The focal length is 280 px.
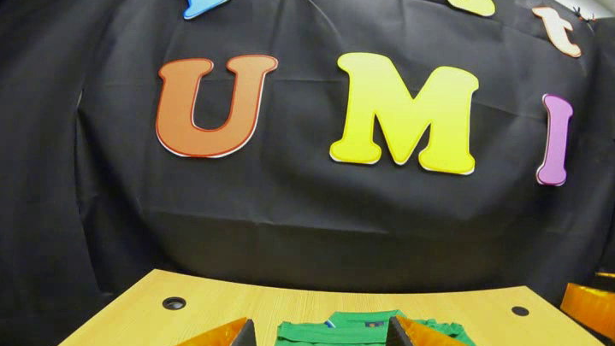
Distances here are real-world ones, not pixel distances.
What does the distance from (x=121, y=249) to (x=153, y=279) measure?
187 mm

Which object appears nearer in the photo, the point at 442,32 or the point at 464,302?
the point at 464,302

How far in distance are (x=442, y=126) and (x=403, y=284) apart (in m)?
0.44

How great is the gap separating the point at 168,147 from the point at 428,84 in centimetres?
65.1

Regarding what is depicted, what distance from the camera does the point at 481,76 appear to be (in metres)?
0.57

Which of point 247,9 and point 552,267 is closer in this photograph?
point 552,267

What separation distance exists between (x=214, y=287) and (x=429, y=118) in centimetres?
66.1

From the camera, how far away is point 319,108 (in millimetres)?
608

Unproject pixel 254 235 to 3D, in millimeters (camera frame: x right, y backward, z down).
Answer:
(-122, -599, 158)

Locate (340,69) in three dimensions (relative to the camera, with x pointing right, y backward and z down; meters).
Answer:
(0.075, -0.616, -0.286)

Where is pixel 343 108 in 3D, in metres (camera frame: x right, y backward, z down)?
(0.079, -0.602, -0.169)

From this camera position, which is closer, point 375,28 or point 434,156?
point 434,156

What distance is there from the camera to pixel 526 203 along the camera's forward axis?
0.51m

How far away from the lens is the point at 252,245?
0.60 metres

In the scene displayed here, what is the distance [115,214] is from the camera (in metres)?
0.61

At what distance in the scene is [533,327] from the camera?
0.34 meters

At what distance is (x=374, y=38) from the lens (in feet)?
2.05

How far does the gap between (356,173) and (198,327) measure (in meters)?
0.47

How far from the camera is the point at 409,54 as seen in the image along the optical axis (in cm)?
61.0

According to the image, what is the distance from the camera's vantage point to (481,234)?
1.804ft

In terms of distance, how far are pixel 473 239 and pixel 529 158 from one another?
27.6cm
